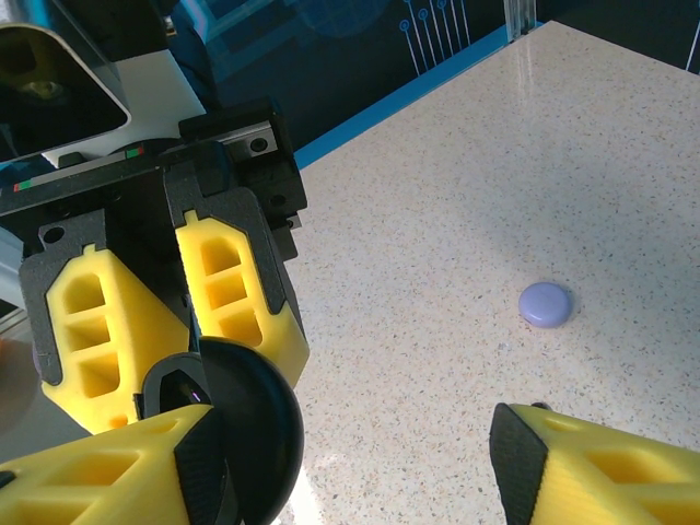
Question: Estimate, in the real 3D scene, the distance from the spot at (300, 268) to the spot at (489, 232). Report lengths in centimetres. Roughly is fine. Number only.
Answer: 26

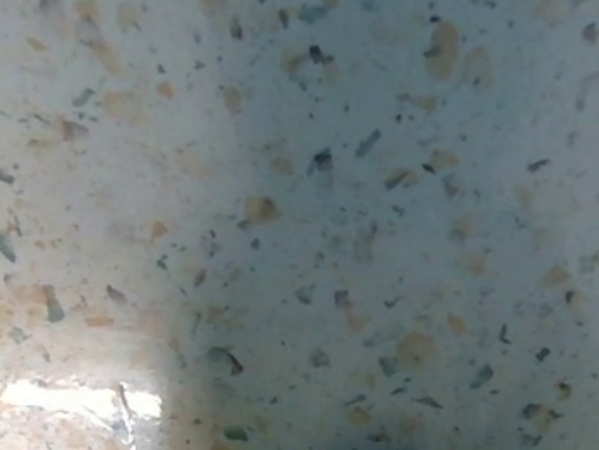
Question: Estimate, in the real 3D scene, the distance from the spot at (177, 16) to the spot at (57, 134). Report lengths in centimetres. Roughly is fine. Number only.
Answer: 2

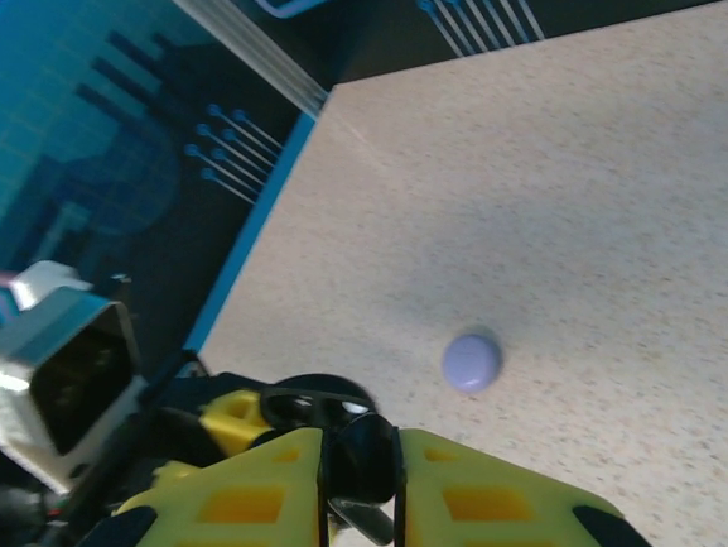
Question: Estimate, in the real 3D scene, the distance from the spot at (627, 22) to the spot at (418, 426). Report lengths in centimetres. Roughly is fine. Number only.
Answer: 43

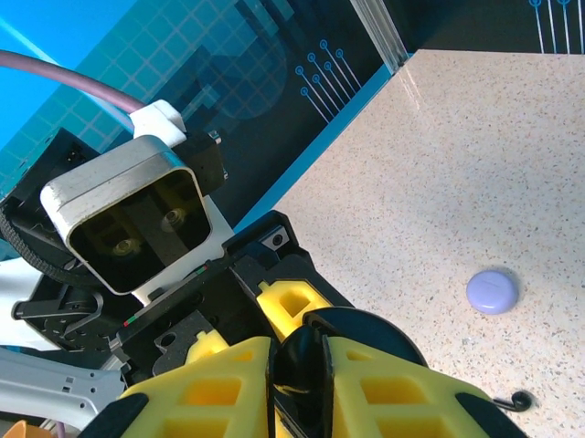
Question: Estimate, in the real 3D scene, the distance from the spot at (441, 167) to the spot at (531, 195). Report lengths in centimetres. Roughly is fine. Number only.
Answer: 14

